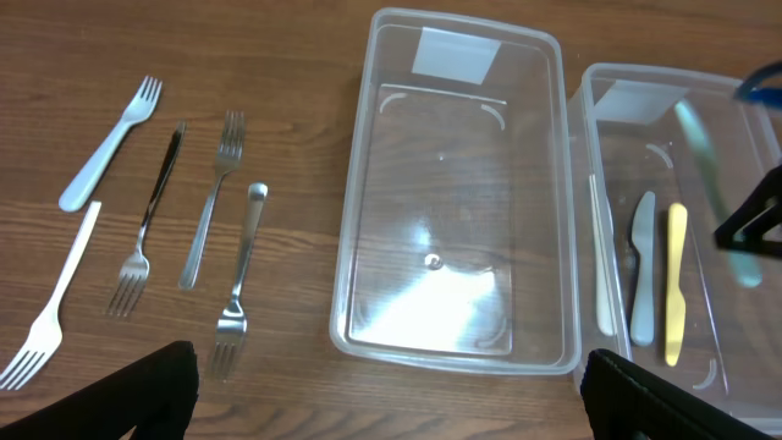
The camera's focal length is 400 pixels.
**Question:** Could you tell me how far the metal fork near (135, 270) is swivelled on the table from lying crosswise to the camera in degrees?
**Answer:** 78

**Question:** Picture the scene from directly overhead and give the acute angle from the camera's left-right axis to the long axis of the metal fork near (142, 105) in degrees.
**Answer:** 72

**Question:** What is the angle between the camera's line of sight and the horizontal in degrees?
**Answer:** 69

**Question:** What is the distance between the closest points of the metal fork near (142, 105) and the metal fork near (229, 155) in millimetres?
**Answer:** 74

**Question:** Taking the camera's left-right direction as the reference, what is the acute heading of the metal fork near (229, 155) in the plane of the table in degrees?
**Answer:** 84

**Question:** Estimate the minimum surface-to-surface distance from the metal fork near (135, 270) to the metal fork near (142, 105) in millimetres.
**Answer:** 61

